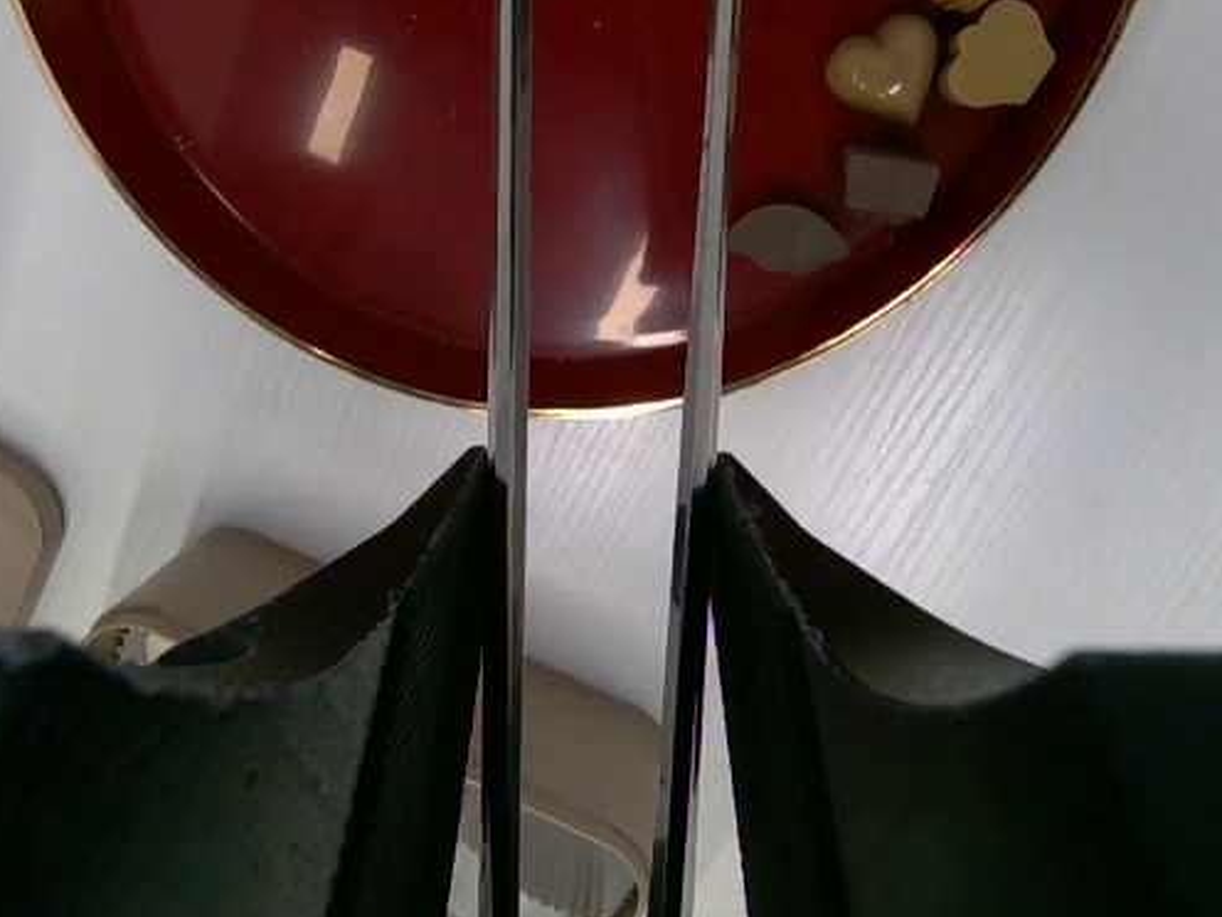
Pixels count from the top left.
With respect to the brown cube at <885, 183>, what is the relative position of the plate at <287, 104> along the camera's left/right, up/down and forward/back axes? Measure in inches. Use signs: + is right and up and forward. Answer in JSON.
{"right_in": -6.5, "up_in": 1.2, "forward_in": 1.4}

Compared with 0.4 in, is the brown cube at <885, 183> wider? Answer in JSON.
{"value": true}

